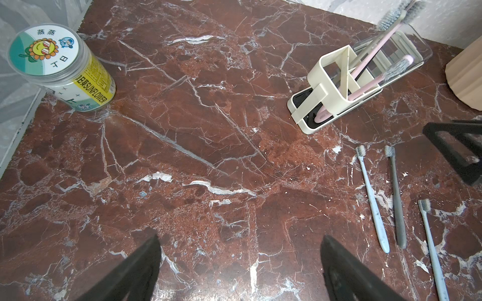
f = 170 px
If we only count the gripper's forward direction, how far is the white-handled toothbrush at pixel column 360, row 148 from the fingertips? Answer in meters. Roughly 0.242 meters ahead of the tips.
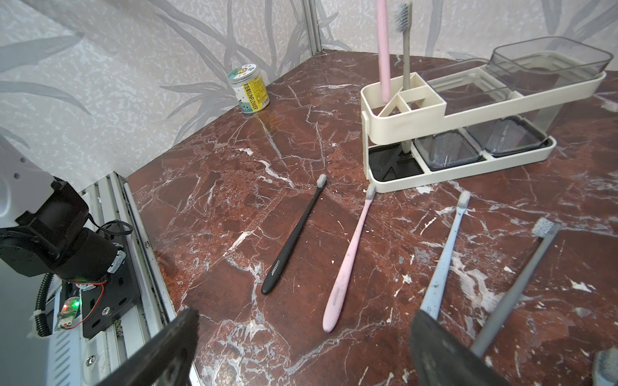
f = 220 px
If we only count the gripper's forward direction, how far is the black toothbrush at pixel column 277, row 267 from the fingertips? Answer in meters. Roughly 0.143 meters ahead of the tips.
